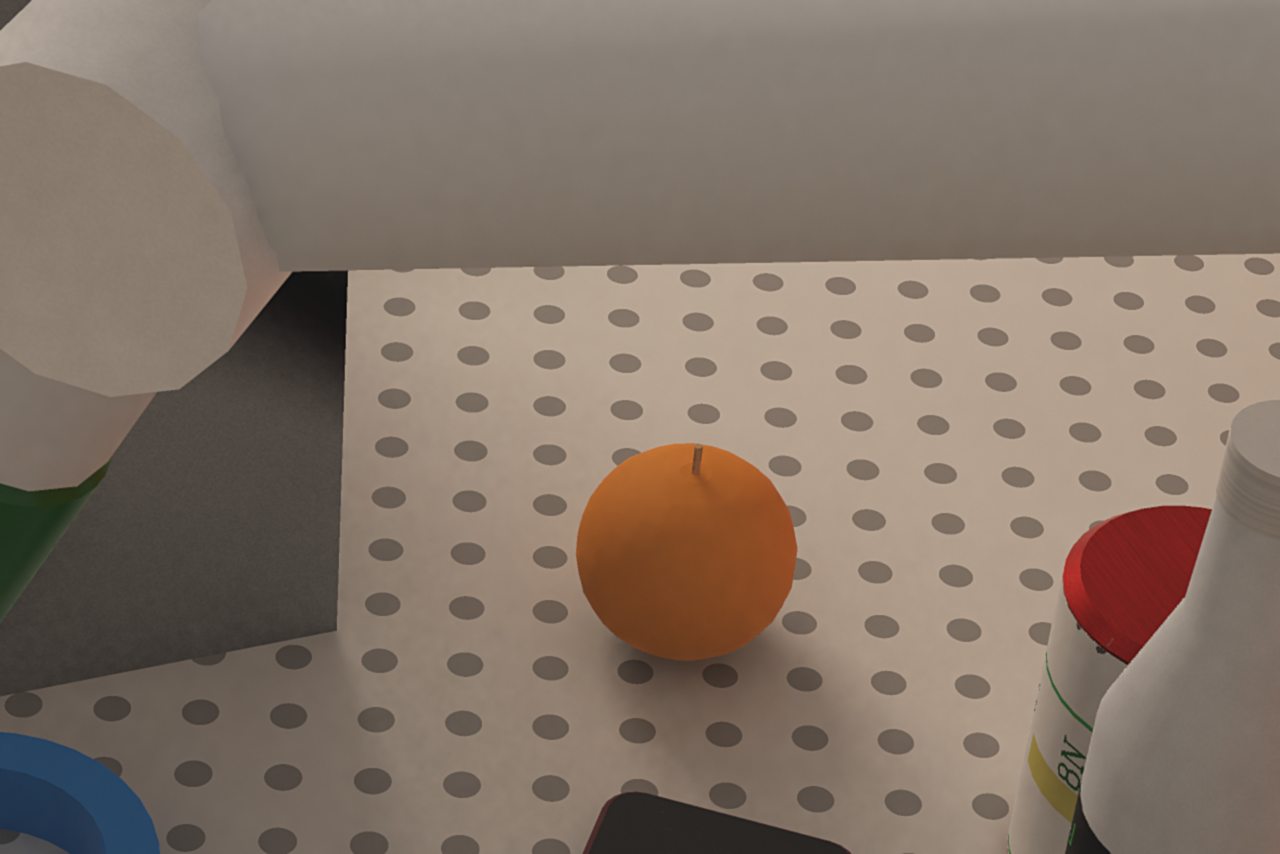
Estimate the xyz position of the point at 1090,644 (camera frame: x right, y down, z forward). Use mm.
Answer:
(120, 58, 881)

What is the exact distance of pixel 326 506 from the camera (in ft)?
3.224

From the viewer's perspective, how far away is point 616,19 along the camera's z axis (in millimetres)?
521

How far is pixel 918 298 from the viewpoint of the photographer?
117.7cm

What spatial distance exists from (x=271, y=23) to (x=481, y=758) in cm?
45.1

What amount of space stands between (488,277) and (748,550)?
0.222 metres

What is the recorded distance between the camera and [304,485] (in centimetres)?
97.4

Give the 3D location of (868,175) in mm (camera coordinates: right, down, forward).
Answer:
(34, -38, 499)

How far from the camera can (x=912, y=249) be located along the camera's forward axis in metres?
0.511

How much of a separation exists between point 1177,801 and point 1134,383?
383 millimetres

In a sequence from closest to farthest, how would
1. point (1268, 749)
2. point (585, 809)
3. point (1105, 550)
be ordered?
1. point (1268, 749)
2. point (1105, 550)
3. point (585, 809)

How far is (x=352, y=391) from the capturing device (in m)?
1.109

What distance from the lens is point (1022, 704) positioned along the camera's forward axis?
1014 mm

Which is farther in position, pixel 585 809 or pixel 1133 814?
pixel 585 809

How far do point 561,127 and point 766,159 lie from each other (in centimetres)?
3.6

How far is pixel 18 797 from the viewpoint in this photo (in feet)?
3.049

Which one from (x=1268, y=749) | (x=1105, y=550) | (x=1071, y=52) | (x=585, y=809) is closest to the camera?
(x=1071, y=52)

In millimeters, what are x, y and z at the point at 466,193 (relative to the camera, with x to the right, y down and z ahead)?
(-28, -38, 536)

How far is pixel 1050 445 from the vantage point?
111.6cm

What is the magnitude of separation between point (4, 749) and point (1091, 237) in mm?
514

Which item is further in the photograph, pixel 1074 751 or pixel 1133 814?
pixel 1074 751

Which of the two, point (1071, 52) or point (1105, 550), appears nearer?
point (1071, 52)

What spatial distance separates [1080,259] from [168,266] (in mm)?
686
